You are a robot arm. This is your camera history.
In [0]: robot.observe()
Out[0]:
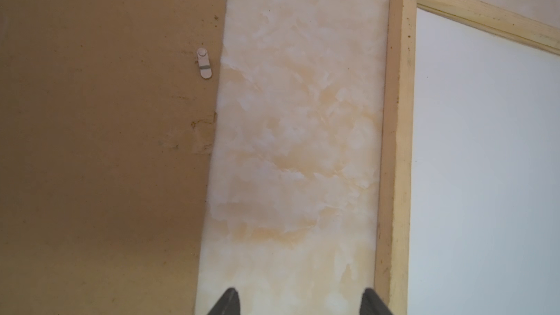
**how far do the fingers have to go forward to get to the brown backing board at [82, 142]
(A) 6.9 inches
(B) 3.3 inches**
B

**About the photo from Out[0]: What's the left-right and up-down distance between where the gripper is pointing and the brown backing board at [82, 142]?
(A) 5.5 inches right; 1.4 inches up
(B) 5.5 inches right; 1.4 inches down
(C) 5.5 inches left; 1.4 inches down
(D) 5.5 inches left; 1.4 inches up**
D

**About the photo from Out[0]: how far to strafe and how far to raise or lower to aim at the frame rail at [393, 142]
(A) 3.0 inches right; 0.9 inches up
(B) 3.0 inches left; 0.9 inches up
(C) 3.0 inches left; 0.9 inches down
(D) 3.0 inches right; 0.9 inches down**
A

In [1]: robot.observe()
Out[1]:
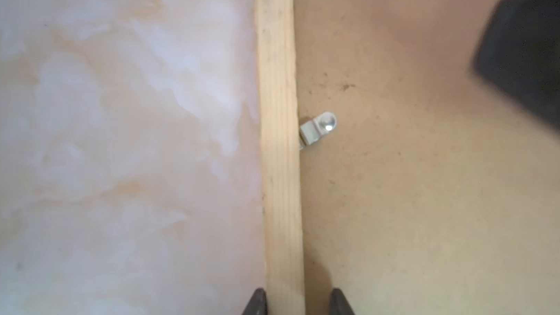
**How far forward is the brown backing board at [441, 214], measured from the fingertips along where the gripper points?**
0.8 inches

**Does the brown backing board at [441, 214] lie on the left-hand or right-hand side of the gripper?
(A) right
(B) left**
A

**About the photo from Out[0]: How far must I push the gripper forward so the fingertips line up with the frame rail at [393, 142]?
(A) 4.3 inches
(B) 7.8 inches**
A

